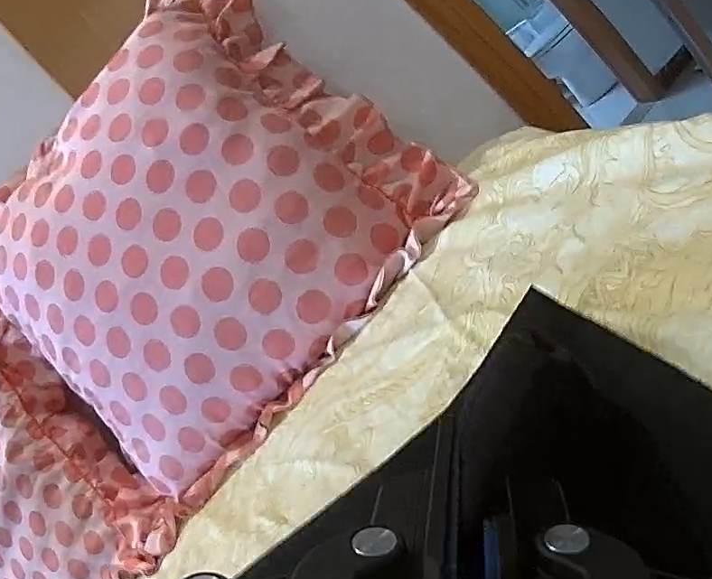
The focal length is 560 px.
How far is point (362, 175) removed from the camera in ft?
1.583

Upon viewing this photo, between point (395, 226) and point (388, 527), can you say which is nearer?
point (388, 527)

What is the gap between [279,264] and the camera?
0.441m

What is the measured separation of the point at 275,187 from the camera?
1.455ft

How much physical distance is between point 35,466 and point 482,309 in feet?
1.759

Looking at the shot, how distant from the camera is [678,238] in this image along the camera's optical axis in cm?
19.0

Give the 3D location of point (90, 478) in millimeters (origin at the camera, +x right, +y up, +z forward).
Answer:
(-306, -204, 547)

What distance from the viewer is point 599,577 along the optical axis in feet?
0.205

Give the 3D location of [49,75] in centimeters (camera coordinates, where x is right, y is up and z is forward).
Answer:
(-38.3, 25.0, 56.2)

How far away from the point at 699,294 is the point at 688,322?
0.040 feet

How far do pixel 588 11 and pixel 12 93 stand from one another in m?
2.063

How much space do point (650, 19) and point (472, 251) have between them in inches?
78.51

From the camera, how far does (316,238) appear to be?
0.442 meters

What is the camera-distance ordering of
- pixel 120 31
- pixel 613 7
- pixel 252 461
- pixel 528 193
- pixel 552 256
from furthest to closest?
pixel 613 7, pixel 120 31, pixel 252 461, pixel 528 193, pixel 552 256

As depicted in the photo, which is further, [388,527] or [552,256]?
[552,256]

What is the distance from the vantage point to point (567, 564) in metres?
0.067

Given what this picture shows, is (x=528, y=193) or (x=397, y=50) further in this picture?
(x=397, y=50)

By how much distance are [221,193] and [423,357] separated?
23.7cm

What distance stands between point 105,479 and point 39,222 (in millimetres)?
282

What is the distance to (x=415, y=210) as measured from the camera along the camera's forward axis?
47.3 cm

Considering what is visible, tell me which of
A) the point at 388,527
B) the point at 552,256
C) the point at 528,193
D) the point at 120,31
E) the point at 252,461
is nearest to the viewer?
the point at 388,527

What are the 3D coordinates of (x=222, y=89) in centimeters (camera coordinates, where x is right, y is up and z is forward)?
(-12.4, 17.5, 46.5)

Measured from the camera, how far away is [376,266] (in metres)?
0.447
